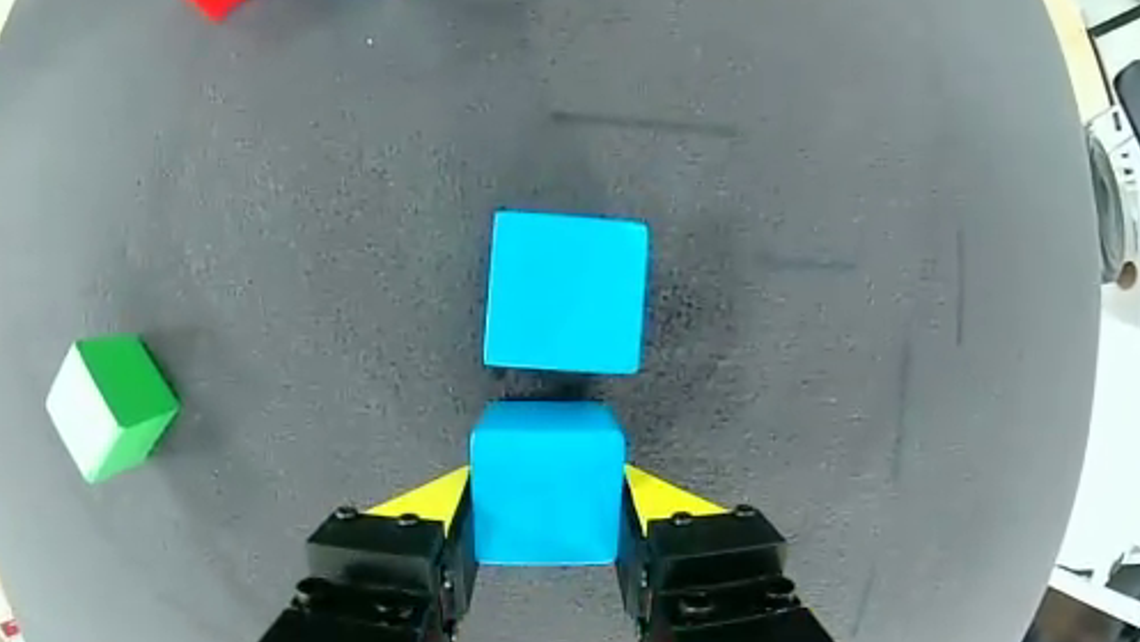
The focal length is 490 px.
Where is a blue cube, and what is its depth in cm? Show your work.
Position in the image: (565, 280)
Endpoints: (490, 287), (644, 299)
Span in the image = √((644 − 490)² + (299 − 287)²) = 154 px
Physical span ≈ 2.9 cm
Depth = focal length × physical span / span in the image = 490 × 2.9 / 154 = 9.2 cm
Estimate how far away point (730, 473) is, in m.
0.125
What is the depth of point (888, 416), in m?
0.130
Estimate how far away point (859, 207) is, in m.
0.130
